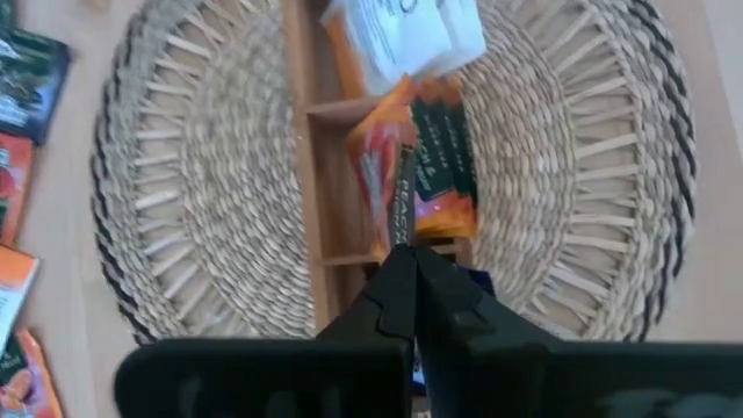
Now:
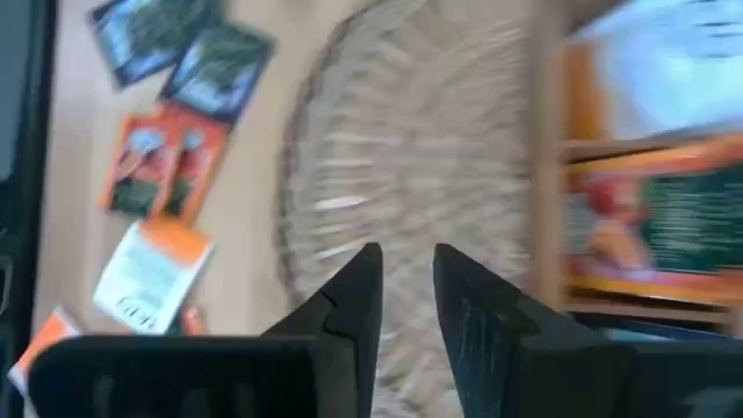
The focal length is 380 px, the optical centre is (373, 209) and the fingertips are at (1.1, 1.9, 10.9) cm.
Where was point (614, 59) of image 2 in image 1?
[355, 25]
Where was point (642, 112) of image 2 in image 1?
[380, 68]
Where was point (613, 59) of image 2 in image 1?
[354, 25]
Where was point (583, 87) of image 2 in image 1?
[341, 54]
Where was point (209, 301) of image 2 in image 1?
[42, 318]
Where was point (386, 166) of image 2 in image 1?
[191, 158]
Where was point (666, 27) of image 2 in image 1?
out of view
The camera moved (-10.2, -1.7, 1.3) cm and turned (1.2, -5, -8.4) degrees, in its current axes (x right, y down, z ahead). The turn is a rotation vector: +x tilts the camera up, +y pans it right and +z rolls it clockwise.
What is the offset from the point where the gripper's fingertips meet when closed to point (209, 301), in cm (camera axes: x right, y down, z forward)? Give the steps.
In image 1: (42, 318)
Lens distortion: small
Without the rotation = (42, 318) rotated by (-1.2, 5, 8.4) degrees = (83, 275)
Disparity in x = 83 − 209 = -126 px
Pixels from centre = 83 − 373 = -290 px
Depth = (focal length × move right − pixels from centre × move ahead) ÷ disparity = (380 × (-10.2) − (-290) × 1.3) ÷ (-126) = (-3876 − (-377)) ÷ (-126) = -3499 ÷ (-126) = 27.8 cm
Right of the camera = (x − centre x) × depth ÷ focal length = (209 − 373) × 27.8 ÷ 380 = -12.0 cm
Down from the camera = (y − centre y) × depth ÷ focal length = (301 − 209) × 27.8 ÷ 380 = 6.7 cm
From the fingertips = (right, down, depth) − fingertips = (-12.0, 6.7, 27.8) − (1.1, 1.9, 10.9) = (-13.1, 4.8, 16.9) cm
Is that point where the fingertips would close? no
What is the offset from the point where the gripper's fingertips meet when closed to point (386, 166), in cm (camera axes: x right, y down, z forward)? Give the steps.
In image 1: (191, 158)
Lens distortion: small
Without the rotation = (191, 158) rotated by (-1.2, 5, 8.4) degrees = (239, 145)
Disparity in x = 239 − 386 = -147 px
Pixels from centre = 239 − 373 = -134 px
Depth = (focal length × move right − pixels from centre × move ahead) ÷ disparity = (380 × (-10.2) − (-134) × 1.3) ÷ (-147) = (-3876 − (-174.2)) ÷ (-147) = -3701.8 ÷ (-147) = 25.2 cm
Right of the camera = (x − centre x) × depth ÷ focal length = (386 − 373) × 25.2 ÷ 380 = 0.9 cm
Down from the camera = (y − centre y) × depth ÷ focal length = (166 − 209) × 25.2 ÷ 380 = -2.9 cm
From the fingertips = (right, down, depth) − fingertips = (0.9, -2.9, 25.2) − (1.1, 1.9, 10.9) = (-0.2, -4.8, 14.3) cm
Is that point where the fingertips would close? no
